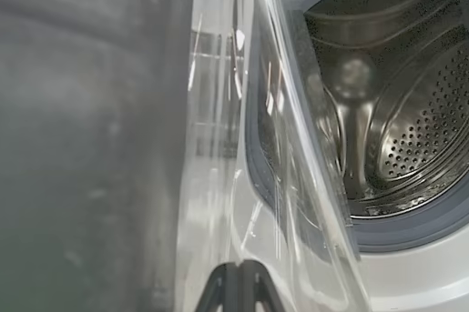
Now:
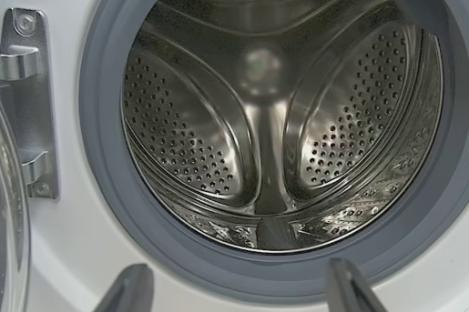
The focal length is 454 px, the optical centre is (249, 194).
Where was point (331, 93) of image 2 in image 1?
[411, 98]
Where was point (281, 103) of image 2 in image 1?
[368, 105]
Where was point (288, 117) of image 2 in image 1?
[373, 117]
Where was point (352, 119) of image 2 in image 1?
[429, 122]
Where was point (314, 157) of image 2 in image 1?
[393, 153]
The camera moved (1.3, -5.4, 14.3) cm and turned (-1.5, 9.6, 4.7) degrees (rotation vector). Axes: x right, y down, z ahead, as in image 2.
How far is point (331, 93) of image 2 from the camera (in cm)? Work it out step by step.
In image 1: (411, 98)
Lens distortion: small
Corrected for the turn = (411, 98) rotated by (1.5, -9.6, -4.7) degrees = (322, 80)
Parallax in y = 80 - 93 = -13 px
Pixels from centre = 80 - 194 = -114 px
Depth = (focal length * move down - pixels from centre * move ahead) / parallax = (454 * (-5.4) - (-114) * 14.3) / (-13) = (-2451.6 - (-1630.2)) / (-13) = -821.4 / (-13) = 63.2 cm
